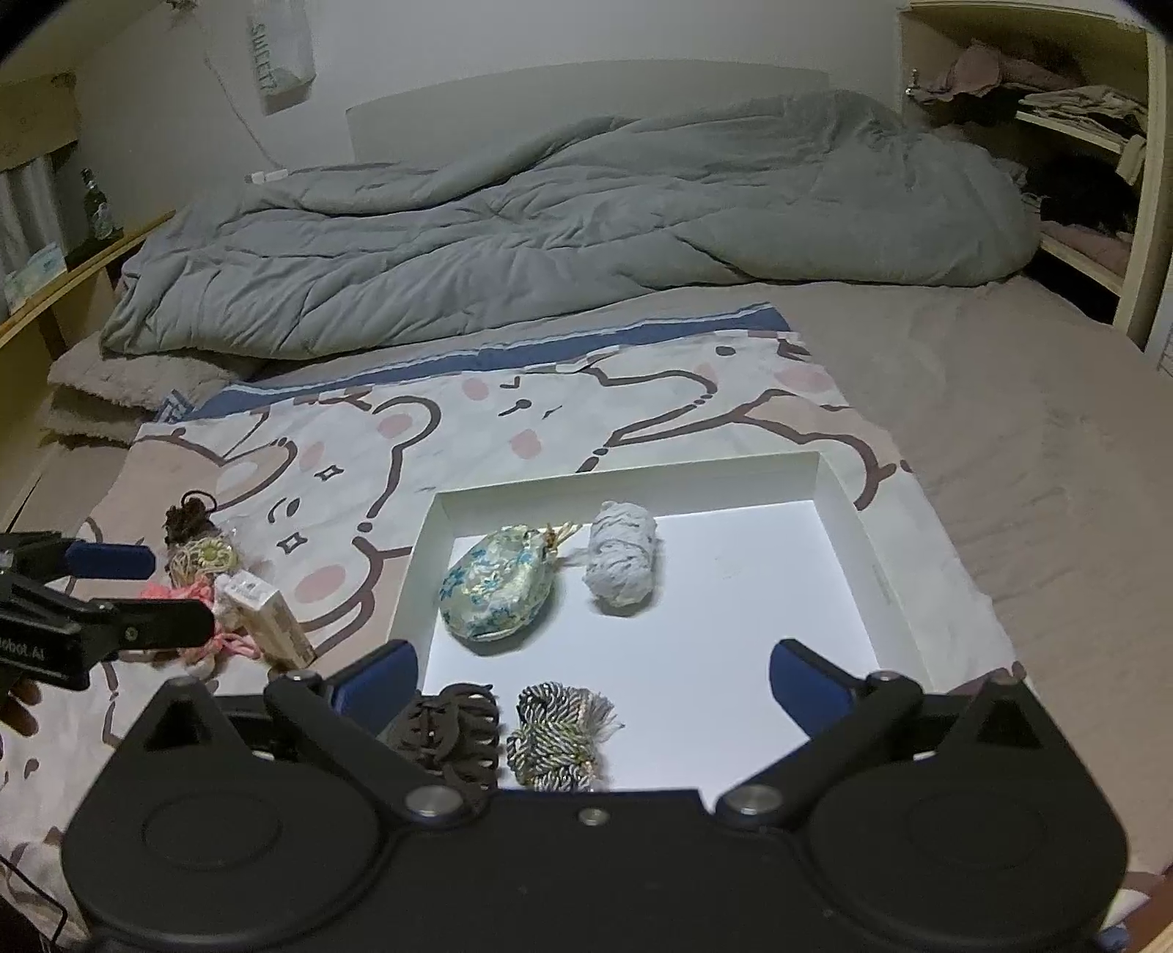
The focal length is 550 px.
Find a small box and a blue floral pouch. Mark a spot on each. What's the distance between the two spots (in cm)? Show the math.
Small box: pixel (270, 623), depth ≈ 32.8 cm
Blue floral pouch: pixel (495, 590), depth ≈ 36.6 cm
Offset in the image plane ≈ 16.1 cm
Depth offset = 36.6 - 32.8 = 3.8 cm
Distance = √(offset in the image plane² + depth offset²) = √(16.1² + 3.8²) = 16.5 cm
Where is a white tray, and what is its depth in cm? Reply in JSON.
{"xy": [767, 554], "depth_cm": 40.2}
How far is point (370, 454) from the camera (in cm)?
55.7
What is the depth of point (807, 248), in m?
0.771
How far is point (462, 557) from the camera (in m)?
0.414
